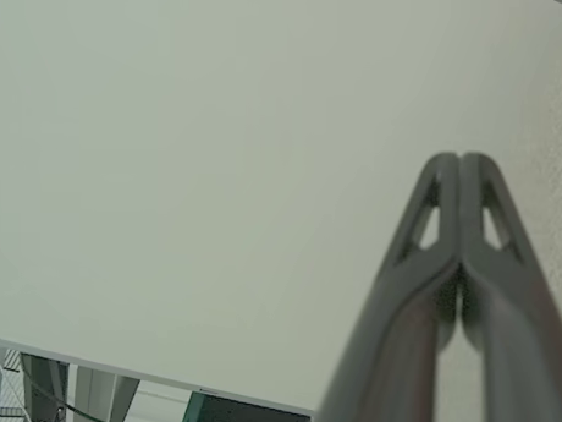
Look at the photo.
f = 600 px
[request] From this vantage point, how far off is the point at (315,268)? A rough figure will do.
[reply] 41 in
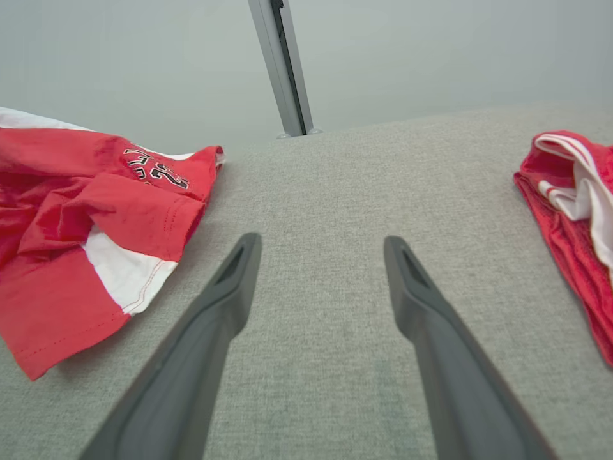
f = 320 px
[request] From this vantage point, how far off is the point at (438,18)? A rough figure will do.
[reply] 20 in
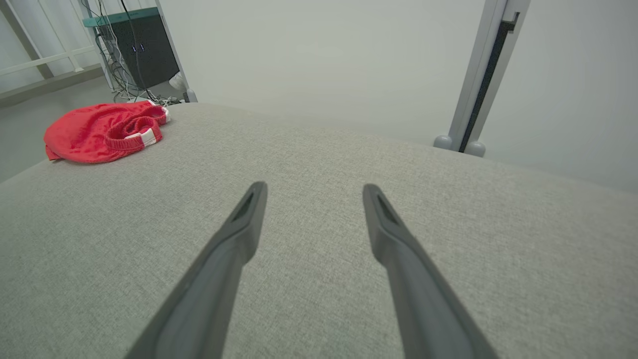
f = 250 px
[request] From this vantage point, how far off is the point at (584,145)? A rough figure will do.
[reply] 18 in
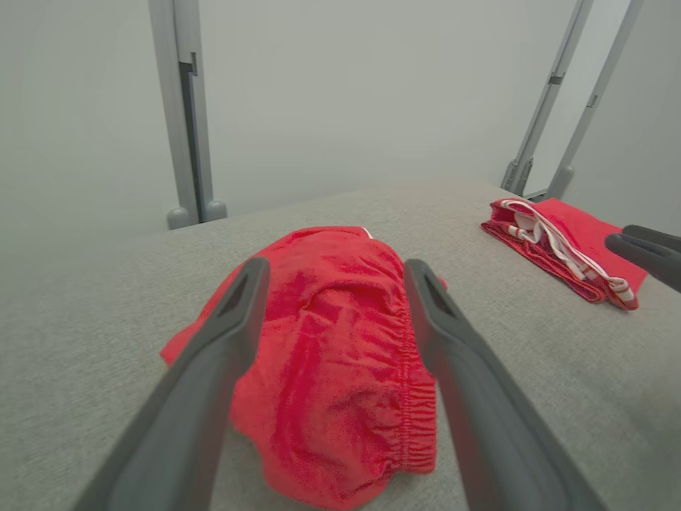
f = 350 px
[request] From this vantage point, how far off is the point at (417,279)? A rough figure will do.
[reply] 4 in
